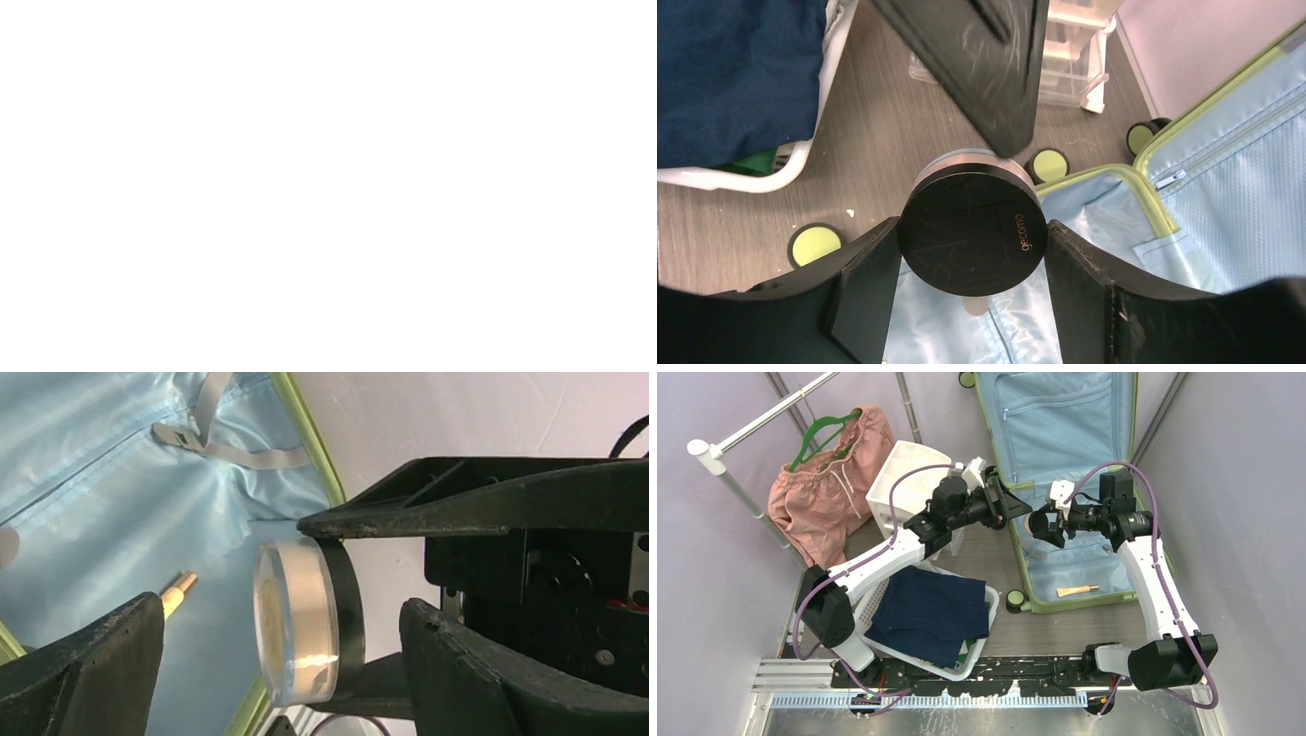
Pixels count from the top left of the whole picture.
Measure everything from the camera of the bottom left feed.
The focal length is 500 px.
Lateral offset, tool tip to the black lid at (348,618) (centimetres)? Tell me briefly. Maybe 2cm right.
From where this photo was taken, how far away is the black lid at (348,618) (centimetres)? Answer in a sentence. It's 16cm away.
